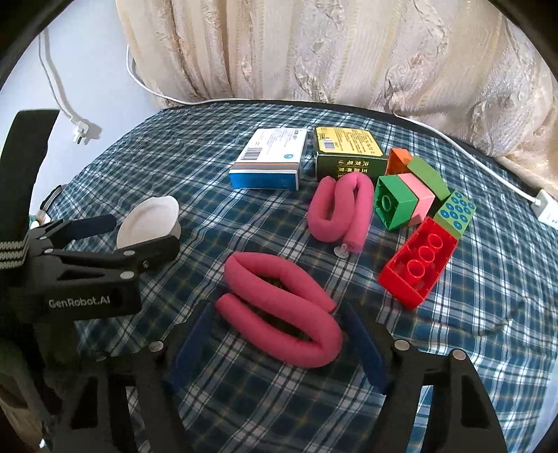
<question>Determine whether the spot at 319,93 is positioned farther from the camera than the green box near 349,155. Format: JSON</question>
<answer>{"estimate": true}</answer>
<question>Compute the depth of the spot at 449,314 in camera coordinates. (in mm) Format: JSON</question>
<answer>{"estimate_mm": 108}</answer>
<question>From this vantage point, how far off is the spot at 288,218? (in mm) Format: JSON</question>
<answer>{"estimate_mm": 170}</answer>
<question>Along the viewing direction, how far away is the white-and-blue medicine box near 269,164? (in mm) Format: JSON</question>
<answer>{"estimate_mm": 190}</answer>
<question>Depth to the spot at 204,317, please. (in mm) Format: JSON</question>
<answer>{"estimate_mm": 95}</answer>
